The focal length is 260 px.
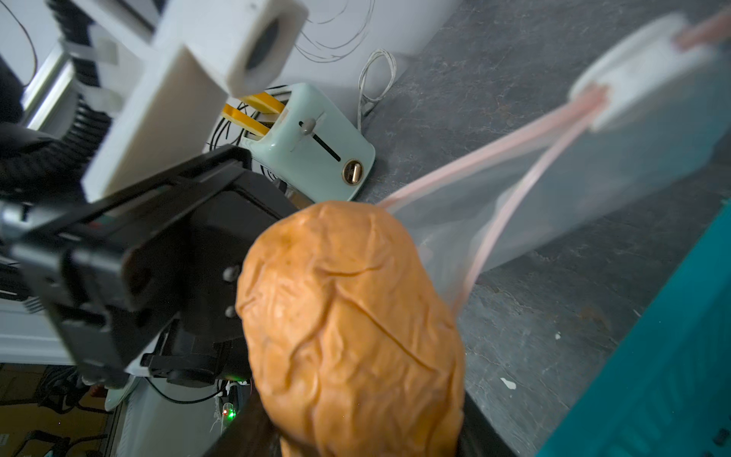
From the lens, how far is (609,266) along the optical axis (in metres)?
0.207

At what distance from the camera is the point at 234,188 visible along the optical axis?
0.361 feet

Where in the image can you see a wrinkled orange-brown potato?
[347, 324]

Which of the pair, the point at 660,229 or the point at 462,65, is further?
the point at 462,65

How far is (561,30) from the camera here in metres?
0.335

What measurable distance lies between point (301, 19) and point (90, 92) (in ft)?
0.258

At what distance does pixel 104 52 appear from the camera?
0.083 m

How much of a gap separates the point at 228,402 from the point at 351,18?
678 millimetres

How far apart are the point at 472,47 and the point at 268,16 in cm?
48.4

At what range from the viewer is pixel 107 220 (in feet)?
0.249

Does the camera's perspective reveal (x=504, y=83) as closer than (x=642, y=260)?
No

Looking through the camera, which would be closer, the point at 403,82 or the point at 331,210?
the point at 331,210

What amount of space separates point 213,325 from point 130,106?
3.18 inches

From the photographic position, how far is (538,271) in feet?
0.769

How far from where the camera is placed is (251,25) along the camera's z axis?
0.216ft

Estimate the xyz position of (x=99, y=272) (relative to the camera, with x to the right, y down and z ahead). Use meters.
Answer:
(-0.069, 0.011, 0.068)

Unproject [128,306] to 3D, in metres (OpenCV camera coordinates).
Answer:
(-0.068, 0.022, 0.075)

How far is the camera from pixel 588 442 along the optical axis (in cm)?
10.9
